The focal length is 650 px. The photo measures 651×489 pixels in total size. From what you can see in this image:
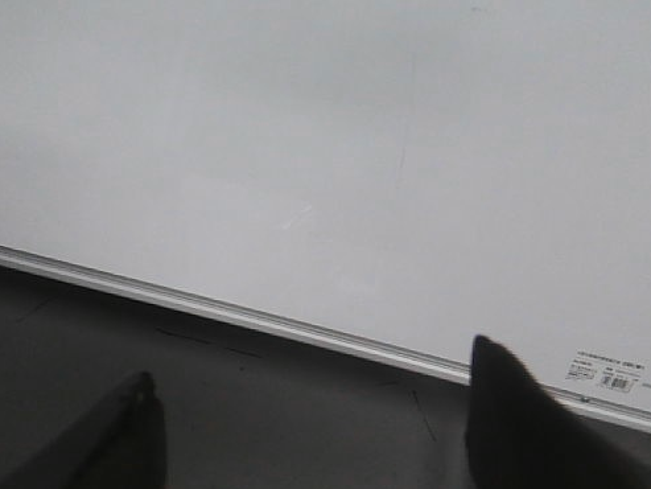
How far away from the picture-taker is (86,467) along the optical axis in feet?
0.265

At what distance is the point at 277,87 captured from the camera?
0.403 m

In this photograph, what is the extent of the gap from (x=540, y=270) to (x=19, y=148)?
14.47 inches

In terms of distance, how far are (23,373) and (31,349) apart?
44mm

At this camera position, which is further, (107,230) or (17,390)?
(17,390)

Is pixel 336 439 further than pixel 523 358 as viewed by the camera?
Yes

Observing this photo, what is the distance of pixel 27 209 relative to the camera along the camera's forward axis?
1.571 feet

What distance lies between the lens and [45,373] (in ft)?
3.802

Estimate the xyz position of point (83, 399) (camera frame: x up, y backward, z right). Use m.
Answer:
(-0.274, -1.146, -0.426)

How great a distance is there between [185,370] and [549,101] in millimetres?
943

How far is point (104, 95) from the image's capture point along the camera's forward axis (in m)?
0.424

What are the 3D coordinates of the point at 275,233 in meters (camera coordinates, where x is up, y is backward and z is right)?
(0.008, -0.455, -0.035)

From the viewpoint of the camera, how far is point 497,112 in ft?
1.276

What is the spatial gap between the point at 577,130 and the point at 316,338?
231mm

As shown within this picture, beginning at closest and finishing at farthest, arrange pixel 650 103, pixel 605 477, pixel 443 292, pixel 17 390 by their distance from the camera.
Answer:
pixel 605 477 → pixel 650 103 → pixel 443 292 → pixel 17 390

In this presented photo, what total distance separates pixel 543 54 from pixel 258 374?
92.9 centimetres

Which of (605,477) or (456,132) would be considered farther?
(456,132)

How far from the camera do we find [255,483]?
3.647 ft

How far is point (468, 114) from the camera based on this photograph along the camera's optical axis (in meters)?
0.392

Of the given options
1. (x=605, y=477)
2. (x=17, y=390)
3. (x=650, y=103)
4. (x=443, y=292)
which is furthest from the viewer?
(x=17, y=390)

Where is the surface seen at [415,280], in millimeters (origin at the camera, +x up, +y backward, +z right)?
(-25, -455, 62)

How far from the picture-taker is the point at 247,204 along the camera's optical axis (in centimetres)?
44.7

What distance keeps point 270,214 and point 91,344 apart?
0.860 metres
